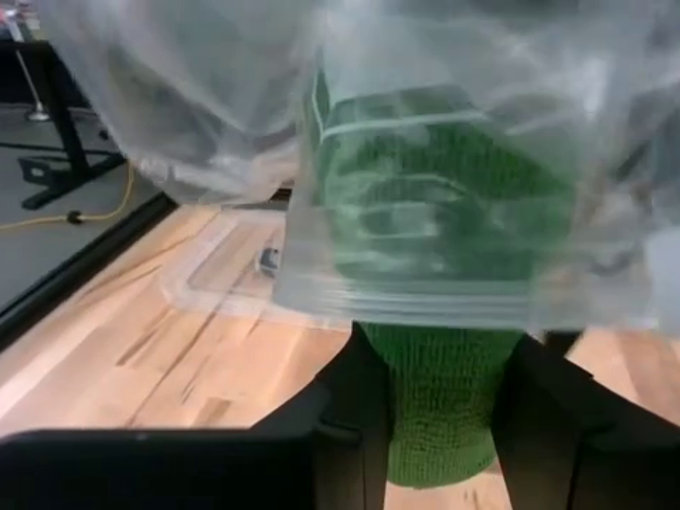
Work out which of pixel (318, 393) and pixel (3, 356) is closer to the camera.
Answer:
Pixel (318, 393)
What depth does the camera see pixel (186, 261) at?
Answer:
Approximately 19.8 inches
What depth does the camera see pixel (295, 405) at?
Answer:
Approximately 2.6 inches
